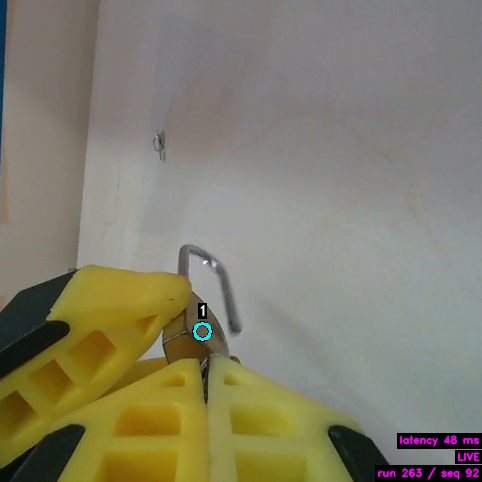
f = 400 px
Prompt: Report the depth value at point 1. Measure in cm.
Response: Around 11.1 cm.

